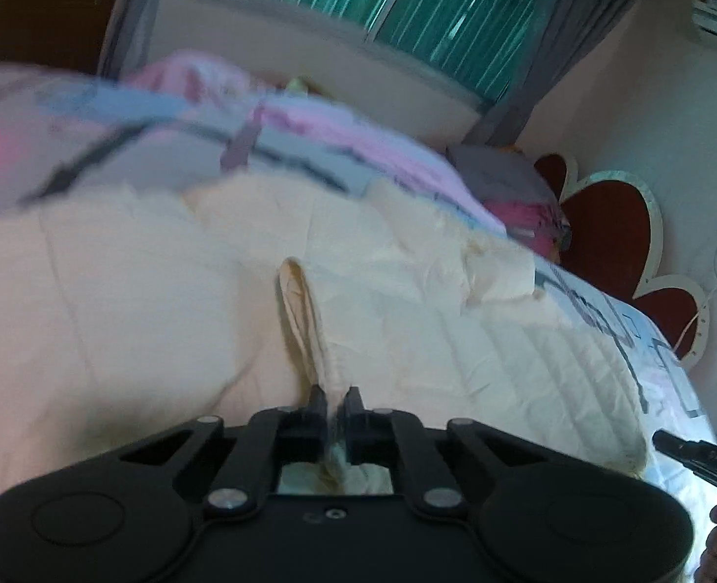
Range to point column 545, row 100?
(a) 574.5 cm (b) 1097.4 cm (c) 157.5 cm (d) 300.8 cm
c
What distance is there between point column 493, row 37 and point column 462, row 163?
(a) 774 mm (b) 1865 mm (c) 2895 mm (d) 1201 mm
a
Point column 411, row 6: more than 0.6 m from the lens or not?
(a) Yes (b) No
a
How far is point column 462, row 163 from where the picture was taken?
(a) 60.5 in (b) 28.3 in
a
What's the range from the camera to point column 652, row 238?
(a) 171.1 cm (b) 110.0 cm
b
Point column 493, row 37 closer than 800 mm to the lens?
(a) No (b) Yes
a
